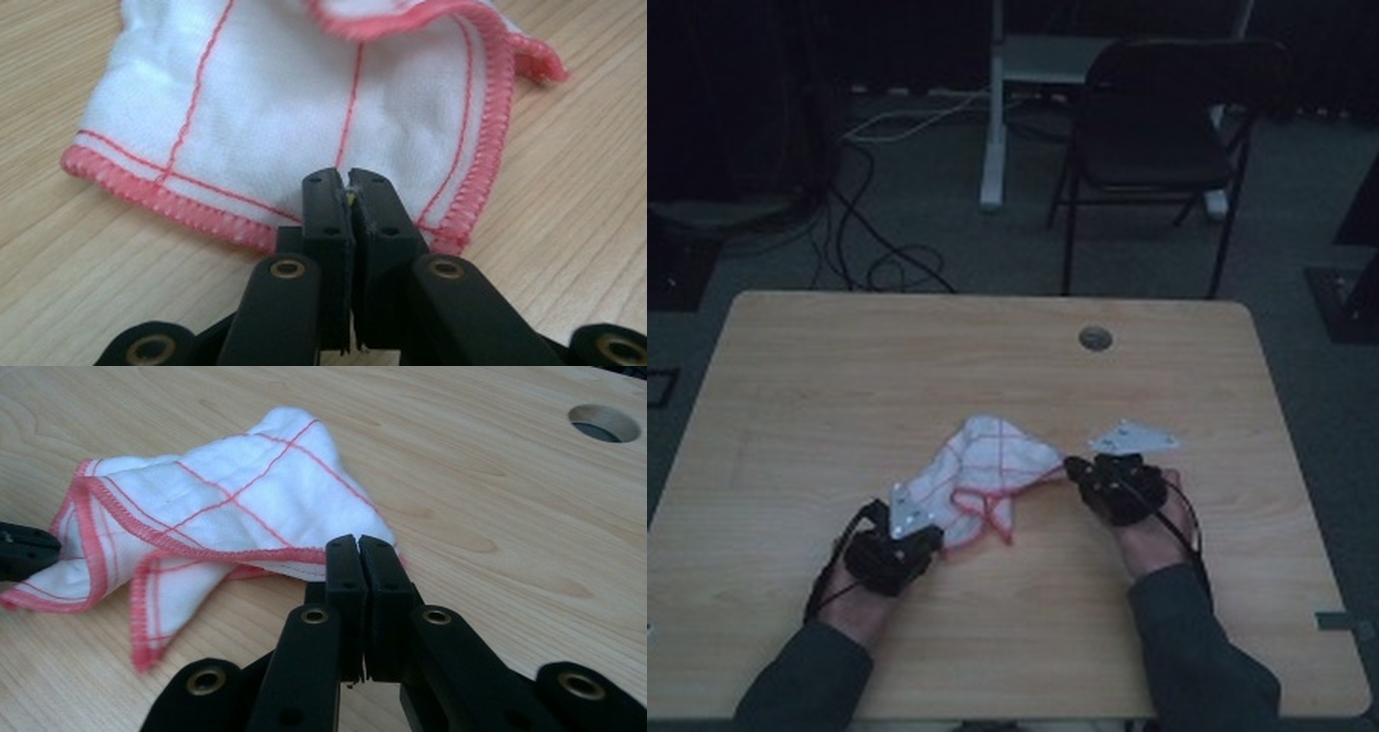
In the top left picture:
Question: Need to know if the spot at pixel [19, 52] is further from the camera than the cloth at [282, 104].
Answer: yes

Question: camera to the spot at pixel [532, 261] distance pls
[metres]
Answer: 0.110

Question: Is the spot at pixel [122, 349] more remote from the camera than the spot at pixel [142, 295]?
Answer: no

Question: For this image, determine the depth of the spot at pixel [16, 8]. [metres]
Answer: 0.153

